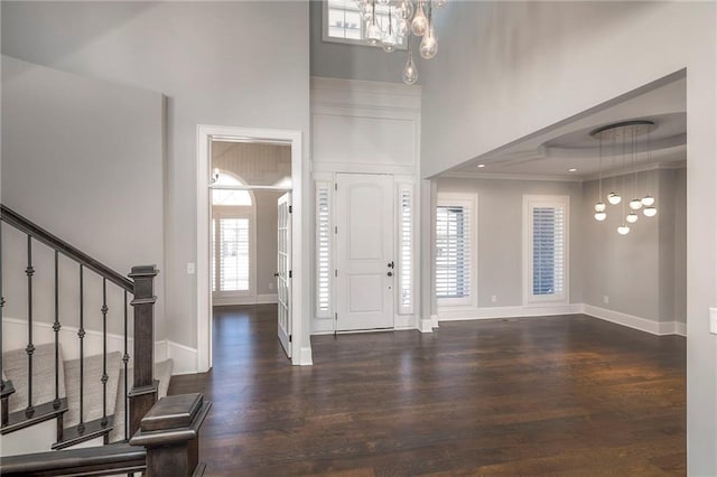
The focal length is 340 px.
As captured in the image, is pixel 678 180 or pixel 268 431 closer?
pixel 268 431

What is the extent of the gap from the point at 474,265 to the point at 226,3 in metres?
5.29

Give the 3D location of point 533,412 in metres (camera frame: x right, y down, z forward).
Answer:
(1.49, 1.48, 2.93)

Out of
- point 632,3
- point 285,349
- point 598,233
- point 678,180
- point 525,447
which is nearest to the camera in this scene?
point 632,3

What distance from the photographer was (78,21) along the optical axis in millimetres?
3617

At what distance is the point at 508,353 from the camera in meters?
4.40

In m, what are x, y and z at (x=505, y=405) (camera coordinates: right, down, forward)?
(1.31, 1.48, 3.05)

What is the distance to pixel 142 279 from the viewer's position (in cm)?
222

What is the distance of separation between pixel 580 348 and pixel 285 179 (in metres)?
5.94

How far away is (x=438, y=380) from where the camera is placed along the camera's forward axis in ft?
11.8

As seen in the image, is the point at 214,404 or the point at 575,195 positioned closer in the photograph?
the point at 214,404

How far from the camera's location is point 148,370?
2.28m

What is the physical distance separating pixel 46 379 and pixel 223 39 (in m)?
3.69

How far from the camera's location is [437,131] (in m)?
4.79

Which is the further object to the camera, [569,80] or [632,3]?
[569,80]

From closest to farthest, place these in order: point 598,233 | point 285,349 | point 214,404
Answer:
point 214,404
point 285,349
point 598,233

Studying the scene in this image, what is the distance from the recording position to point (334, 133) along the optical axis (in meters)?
5.17

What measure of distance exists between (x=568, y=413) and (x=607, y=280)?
418 cm

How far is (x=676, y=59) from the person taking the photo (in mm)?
1815

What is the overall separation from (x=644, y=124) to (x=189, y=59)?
196 inches

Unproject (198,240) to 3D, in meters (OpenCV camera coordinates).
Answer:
(-1.78, 0.02, 3.83)

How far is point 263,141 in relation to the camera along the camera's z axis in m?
4.05

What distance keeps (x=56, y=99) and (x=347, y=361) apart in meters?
4.10
